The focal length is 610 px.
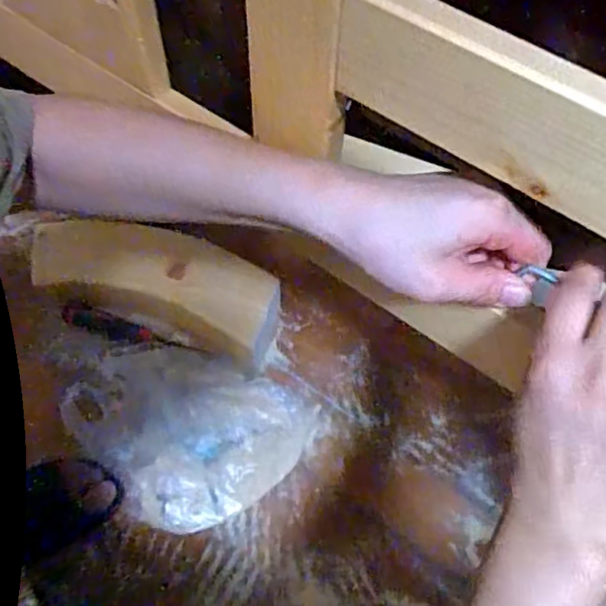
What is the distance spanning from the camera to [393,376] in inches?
30.61

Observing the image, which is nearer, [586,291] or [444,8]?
[444,8]

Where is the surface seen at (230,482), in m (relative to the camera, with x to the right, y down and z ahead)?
(-0.081, 0.201, 0.685)

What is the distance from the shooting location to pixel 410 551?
26.92 inches

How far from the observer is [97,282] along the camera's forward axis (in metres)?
0.78

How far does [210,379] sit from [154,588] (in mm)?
244

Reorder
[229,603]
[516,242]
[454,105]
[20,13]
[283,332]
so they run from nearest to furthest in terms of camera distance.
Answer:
[454,105] < [516,242] < [20,13] < [229,603] < [283,332]

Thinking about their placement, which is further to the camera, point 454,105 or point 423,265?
point 423,265

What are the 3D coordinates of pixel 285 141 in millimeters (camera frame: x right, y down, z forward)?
(-10, -92, 348)

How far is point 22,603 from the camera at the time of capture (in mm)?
369

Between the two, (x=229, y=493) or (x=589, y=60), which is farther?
(x=229, y=493)

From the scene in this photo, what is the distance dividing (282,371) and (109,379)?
21.9cm

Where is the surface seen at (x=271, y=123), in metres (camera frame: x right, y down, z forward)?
(-0.018, -0.101, 0.344)

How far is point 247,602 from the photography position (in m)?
0.66

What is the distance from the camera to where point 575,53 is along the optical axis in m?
0.24

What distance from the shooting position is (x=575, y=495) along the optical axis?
27.6cm

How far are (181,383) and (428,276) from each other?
522mm

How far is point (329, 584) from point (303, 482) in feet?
0.37

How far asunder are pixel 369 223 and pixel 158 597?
1.744 ft

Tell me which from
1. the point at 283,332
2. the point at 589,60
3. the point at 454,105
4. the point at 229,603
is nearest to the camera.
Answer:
the point at 589,60

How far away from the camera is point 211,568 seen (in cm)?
66.8

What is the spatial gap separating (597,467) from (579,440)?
14 mm

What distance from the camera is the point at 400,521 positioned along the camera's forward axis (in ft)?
2.30
